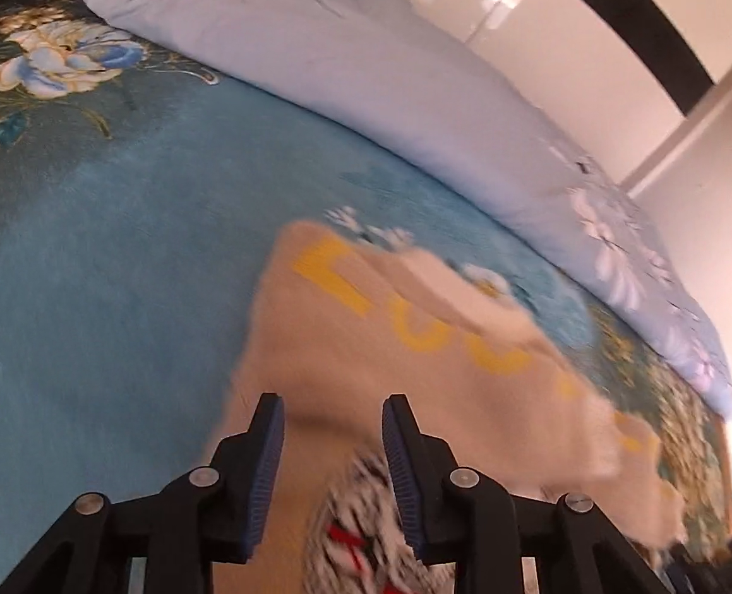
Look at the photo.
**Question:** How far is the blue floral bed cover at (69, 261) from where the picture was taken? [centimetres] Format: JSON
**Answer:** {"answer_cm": 18}

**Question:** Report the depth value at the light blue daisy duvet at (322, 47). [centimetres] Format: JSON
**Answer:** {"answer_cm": 40}

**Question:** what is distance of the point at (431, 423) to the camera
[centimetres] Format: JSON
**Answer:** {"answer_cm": 20}

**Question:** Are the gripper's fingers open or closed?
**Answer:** Open, with a gap between them

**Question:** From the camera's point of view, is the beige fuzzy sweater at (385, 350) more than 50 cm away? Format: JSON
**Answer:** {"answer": false}

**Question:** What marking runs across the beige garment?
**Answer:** A row of yellow letter-like shapes runs across it.

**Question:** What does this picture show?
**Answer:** A black two-fingered gripper is over a beige fuzzy garment with yellow markings, lying on a blue floral cover beside a paler flowered one.

